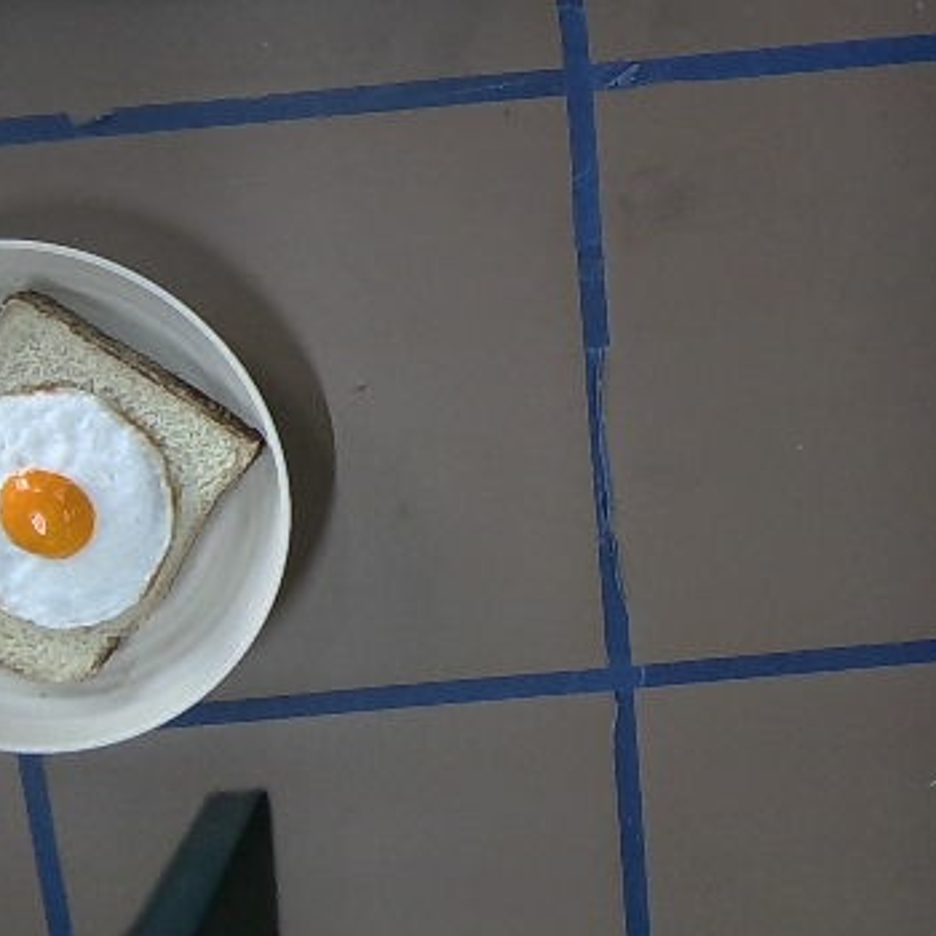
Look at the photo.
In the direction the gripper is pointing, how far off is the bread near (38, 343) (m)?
0.303 metres
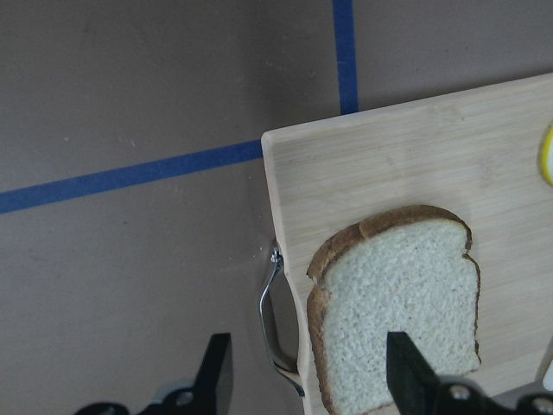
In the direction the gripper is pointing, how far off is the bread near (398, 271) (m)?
0.069 metres
